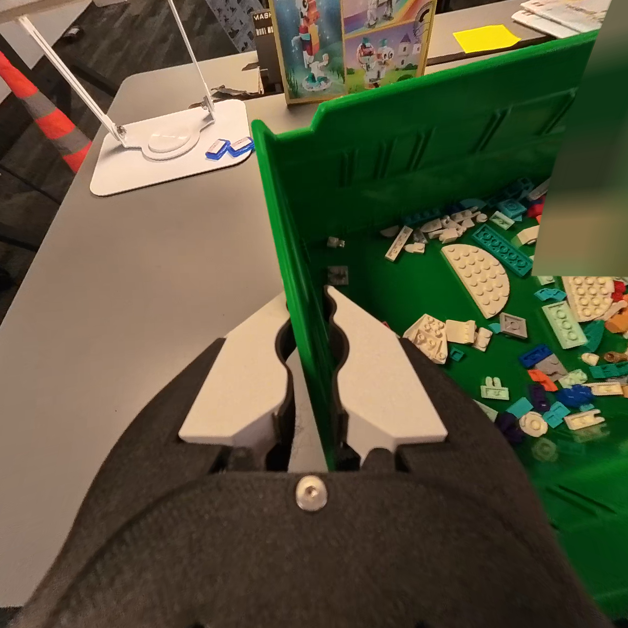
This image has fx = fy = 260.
Operator: Guess how far the spot at (87, 437) is from the lens.
Robot: About 21.0 cm
Operator: So which is further, the spot at (39, 392) or the spot at (339, 67)?
Robot: The spot at (339, 67)
Operator: What distance separates the spot at (73, 231) from the camera?
Robot: About 32.4 cm
Operator: Camera distance of the spot at (334, 247)?
Robot: About 22.0 cm
Operator: Could you check which is nearer to the camera, the spot at (449, 194) or the spot at (124, 66)?
Robot: The spot at (449, 194)
Operator: Judging from the image, how far is the spot at (39, 392) from the spot at (334, 247)?
Robot: About 28.8 cm
Operator: Determine the distance from the spot at (124, 66) to the spot at (449, 194).
Robot: About 356.3 cm
